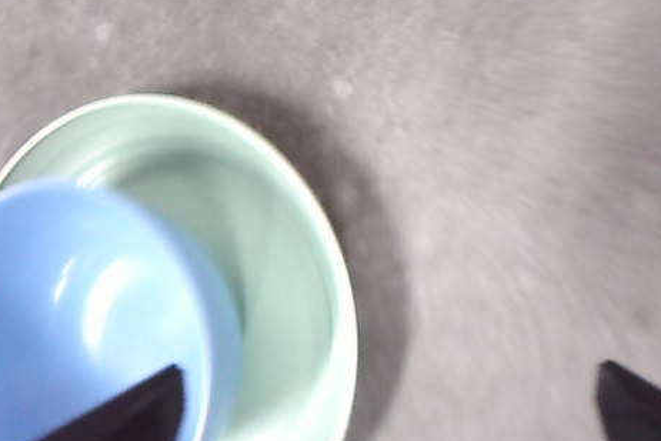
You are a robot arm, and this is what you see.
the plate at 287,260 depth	26cm.
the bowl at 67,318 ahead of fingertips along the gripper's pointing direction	15cm.
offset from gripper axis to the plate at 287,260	4cm left / 3cm down.
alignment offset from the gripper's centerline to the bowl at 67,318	14cm left / 7cm down.
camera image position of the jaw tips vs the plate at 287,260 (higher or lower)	Lower.
